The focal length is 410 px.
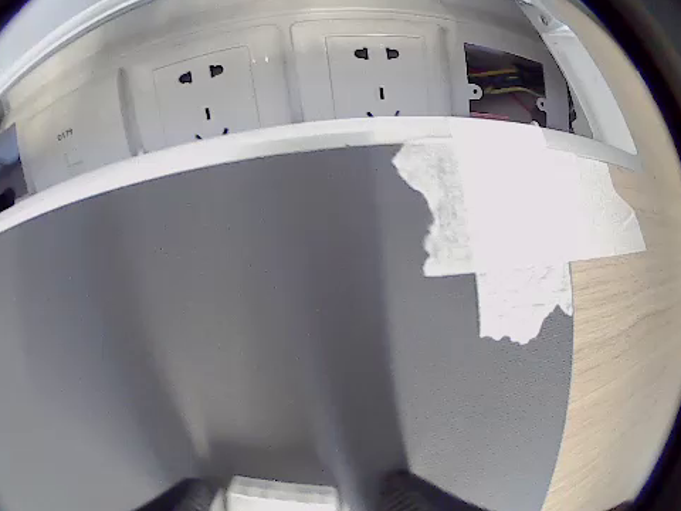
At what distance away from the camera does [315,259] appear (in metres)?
0.07

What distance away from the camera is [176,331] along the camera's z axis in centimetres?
7.1

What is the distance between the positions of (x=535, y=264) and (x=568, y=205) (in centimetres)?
2.0

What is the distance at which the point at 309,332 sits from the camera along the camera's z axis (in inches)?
2.86

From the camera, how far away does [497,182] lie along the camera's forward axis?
0.08m

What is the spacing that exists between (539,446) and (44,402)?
127 mm

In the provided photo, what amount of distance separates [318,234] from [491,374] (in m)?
0.04

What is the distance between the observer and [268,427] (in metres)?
0.07

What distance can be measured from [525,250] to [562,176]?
25 millimetres

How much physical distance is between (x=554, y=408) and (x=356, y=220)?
0.213 ft

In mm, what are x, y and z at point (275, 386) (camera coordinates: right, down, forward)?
(-12, 24, 71)

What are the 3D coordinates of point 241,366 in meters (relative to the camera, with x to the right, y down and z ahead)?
(-0.018, 0.021, 0.071)

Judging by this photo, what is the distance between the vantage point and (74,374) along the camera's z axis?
69 mm

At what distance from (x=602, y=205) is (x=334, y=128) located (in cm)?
7.5

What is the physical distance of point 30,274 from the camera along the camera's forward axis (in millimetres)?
70

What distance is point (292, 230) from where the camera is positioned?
74 mm

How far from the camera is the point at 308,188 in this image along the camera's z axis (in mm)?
75

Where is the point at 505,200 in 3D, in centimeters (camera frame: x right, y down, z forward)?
(3.5, -1.2, 7.7)
